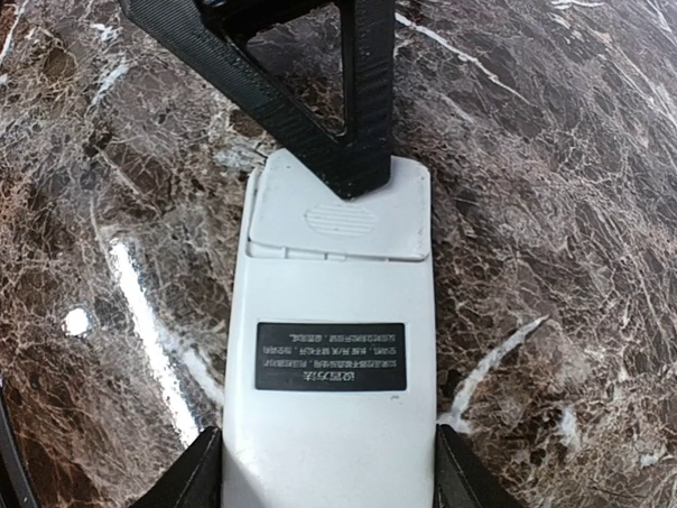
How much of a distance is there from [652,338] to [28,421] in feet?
0.756

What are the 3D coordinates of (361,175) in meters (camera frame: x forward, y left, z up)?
(0.101, -0.006, 0.021)

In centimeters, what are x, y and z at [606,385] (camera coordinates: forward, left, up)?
(10.7, -9.5, -4.6)

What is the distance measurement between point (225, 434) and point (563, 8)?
0.953 ft

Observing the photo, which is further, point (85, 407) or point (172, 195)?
point (172, 195)

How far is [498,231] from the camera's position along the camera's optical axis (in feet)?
0.411

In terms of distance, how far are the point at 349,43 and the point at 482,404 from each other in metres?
0.107

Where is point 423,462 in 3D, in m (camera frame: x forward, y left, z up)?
(0.081, -0.021, -0.050)

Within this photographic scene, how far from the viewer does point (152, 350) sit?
10.5cm

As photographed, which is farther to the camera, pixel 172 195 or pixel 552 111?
pixel 552 111

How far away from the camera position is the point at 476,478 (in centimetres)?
6.9

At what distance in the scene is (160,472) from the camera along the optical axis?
0.302ft

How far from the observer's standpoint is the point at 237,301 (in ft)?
0.311

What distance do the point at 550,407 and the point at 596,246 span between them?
65 millimetres

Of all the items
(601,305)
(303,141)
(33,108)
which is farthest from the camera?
(33,108)

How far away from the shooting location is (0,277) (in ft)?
0.357

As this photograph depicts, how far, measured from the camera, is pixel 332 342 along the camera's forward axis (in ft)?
0.299

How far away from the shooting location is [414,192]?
0.105m

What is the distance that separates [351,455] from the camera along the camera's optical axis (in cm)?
8.2

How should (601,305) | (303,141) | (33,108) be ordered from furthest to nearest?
(33,108) > (601,305) > (303,141)

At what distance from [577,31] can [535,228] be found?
159 mm

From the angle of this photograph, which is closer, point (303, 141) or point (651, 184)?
point (303, 141)

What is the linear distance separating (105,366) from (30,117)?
132 millimetres
